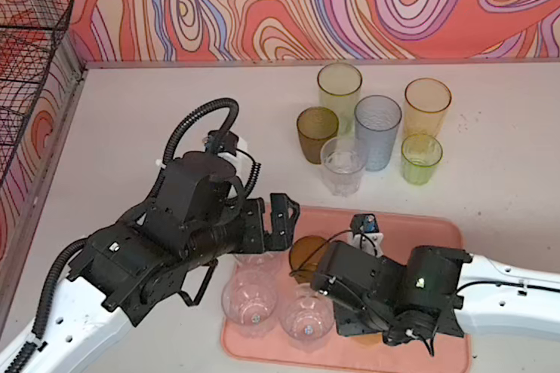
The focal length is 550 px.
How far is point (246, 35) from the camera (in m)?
1.218
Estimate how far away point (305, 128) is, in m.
1.015
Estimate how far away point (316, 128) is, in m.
1.027
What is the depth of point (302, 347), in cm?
83.8
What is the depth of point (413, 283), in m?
0.544
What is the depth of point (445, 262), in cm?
54.7
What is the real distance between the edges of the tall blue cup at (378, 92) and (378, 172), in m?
0.152
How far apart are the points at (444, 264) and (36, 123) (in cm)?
90.2
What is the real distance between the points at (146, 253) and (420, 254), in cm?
26.8
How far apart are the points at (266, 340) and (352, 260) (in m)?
0.349
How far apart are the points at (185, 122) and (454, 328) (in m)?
0.326
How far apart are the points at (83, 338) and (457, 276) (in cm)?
33.6
